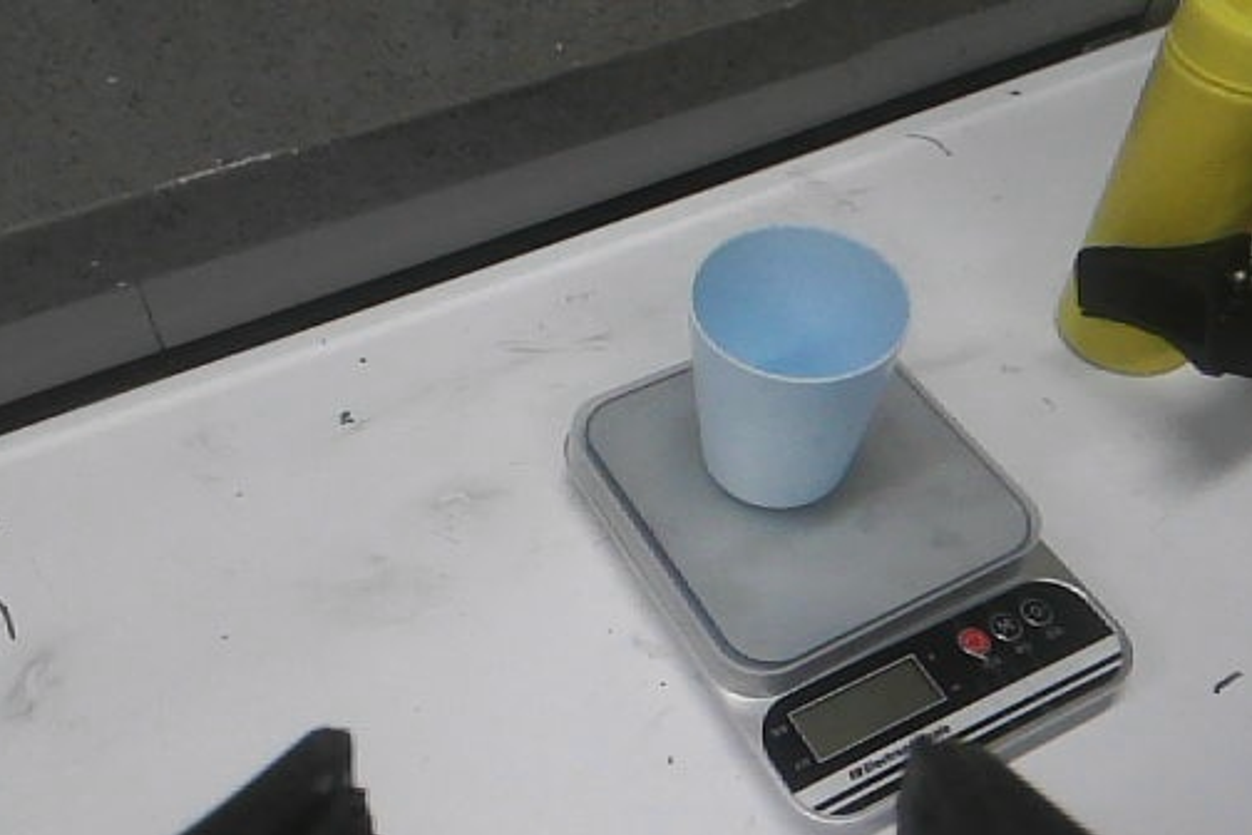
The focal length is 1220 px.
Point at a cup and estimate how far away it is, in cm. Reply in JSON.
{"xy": [801, 309], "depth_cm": 43.9}
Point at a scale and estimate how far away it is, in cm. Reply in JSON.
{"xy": [860, 622], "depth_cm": 43.2}
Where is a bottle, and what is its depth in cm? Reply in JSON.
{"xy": [1240, 73], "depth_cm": 44.1}
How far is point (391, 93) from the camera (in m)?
0.516
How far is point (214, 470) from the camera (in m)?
0.514
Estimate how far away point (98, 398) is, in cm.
53.8
